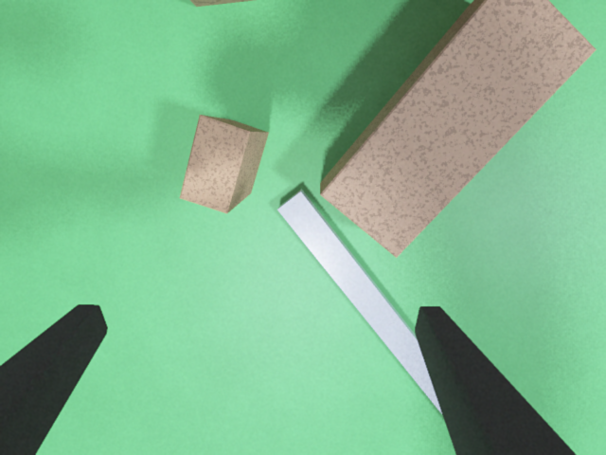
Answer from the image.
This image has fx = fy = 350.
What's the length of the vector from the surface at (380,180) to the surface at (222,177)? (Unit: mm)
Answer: 71
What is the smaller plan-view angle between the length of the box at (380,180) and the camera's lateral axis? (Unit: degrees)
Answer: 51
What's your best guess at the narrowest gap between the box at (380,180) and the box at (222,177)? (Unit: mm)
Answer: 37
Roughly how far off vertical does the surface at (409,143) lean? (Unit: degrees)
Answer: 90
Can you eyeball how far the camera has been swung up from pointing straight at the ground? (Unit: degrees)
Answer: 15
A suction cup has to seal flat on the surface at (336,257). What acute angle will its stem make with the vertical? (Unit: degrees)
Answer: 0
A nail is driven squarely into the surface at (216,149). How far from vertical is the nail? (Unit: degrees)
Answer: 0
